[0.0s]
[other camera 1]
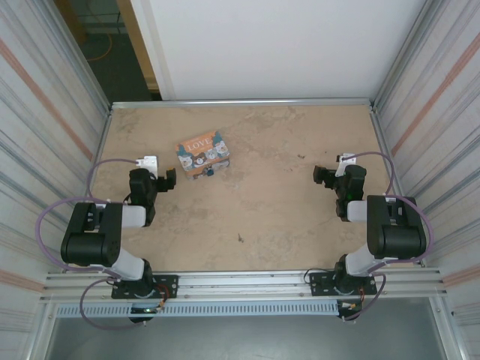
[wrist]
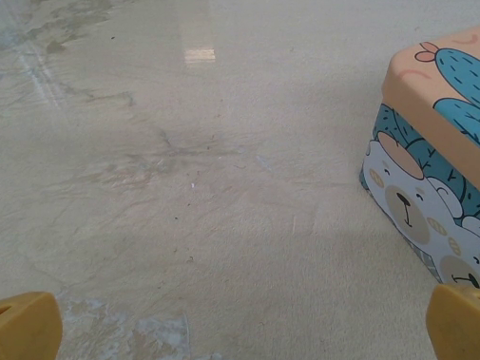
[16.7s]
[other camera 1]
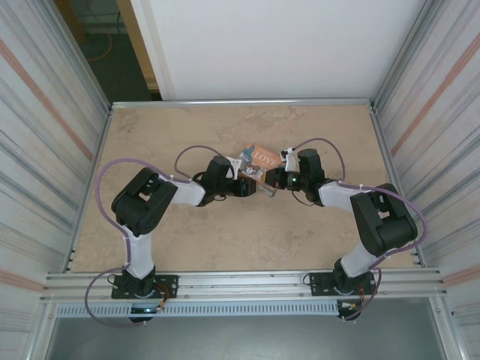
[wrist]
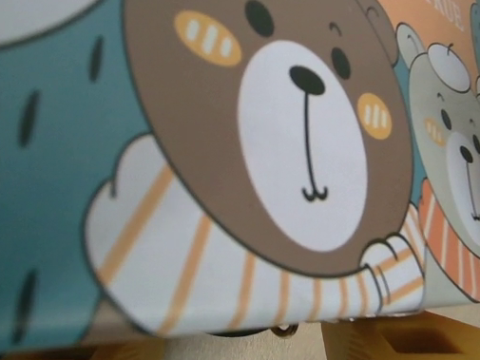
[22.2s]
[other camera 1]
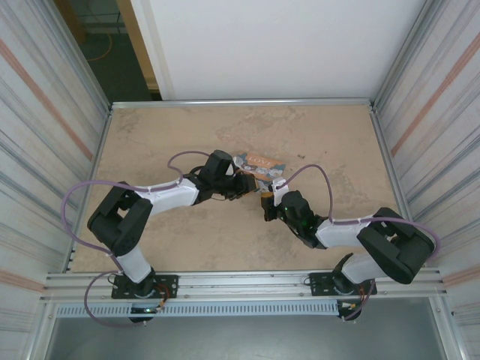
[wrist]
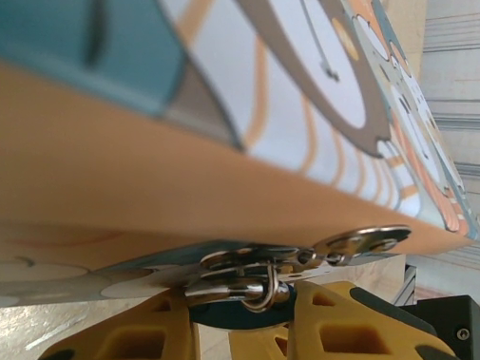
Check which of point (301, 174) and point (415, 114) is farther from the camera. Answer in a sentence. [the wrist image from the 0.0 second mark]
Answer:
Measured from the camera, the farther of point (301, 174) and point (415, 114) is point (301, 174).
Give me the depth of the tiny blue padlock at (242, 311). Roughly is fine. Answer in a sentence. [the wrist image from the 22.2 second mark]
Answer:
From where the picture was taken, the tiny blue padlock at (242, 311) is about 8 cm away.
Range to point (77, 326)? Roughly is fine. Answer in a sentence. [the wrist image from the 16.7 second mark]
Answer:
The camera is separated from point (77, 326) by 4 cm.
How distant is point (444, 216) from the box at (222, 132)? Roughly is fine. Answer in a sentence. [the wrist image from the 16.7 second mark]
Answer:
Going straight from the box at (222, 132) to point (444, 216) covers 5 cm.
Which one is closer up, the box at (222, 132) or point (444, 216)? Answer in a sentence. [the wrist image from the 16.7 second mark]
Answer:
Measured from the camera, the closer of the box at (222, 132) and point (444, 216) is the box at (222, 132).
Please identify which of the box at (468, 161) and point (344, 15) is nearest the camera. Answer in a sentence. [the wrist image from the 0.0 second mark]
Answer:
Of the box at (468, 161) and point (344, 15), nearest the camera position is the box at (468, 161).
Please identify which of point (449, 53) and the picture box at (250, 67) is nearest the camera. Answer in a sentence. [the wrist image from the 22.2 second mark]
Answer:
Comparing how far point (449, 53) and the picture box at (250, 67) are from the camera, the nearer is the picture box at (250, 67).
